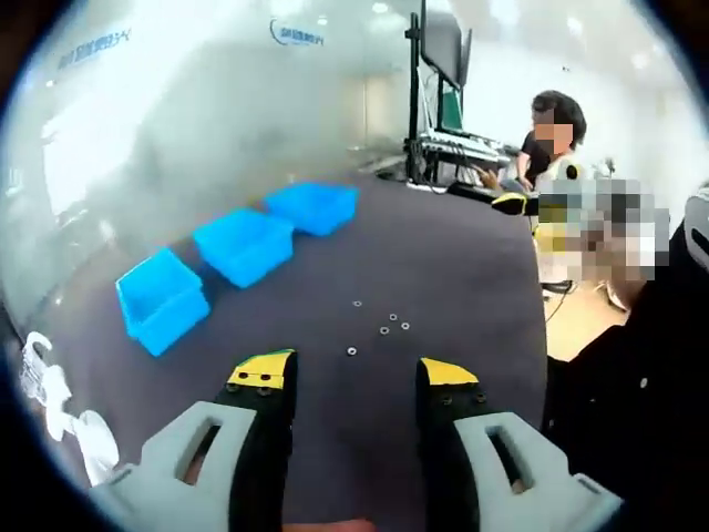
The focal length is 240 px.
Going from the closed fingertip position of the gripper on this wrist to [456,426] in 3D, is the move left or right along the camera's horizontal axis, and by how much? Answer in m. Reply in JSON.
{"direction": "right", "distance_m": 0.032}

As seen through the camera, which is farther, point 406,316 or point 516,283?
point 516,283

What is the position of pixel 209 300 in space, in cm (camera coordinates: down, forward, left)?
(6.2, 27.8, 21.2)

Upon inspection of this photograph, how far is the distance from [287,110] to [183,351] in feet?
2.249

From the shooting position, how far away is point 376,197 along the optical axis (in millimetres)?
591

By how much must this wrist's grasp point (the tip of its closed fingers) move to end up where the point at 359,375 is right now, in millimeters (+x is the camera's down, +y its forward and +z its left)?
(62, 79, -1)

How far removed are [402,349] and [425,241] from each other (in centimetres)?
23.4

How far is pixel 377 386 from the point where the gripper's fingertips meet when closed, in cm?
9.9

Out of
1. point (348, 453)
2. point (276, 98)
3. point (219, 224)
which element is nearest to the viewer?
point (348, 453)

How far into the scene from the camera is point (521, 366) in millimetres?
192

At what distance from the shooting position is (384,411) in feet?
0.561

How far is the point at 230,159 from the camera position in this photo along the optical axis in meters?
0.504

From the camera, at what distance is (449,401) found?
0.222 feet

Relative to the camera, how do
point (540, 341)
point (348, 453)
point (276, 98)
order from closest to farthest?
point (348, 453) → point (540, 341) → point (276, 98)

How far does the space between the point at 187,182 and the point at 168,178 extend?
53mm

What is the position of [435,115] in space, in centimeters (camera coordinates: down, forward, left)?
(-89.0, 124.3, -47.4)

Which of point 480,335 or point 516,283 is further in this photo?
point 516,283

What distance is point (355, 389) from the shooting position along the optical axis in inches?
7.50

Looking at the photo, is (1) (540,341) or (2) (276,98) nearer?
(1) (540,341)

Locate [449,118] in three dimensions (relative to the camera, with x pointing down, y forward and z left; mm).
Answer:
(-847, 1186, -540)

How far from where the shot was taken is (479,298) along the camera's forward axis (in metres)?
0.285

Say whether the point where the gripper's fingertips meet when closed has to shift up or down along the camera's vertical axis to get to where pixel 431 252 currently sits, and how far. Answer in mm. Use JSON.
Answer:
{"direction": "up", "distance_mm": 58}

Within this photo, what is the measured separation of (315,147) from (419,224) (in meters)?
0.522

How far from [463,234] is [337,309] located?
0.978 feet

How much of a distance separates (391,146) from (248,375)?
1.399 meters

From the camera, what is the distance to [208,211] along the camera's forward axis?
1.638 feet

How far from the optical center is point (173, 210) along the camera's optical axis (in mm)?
409
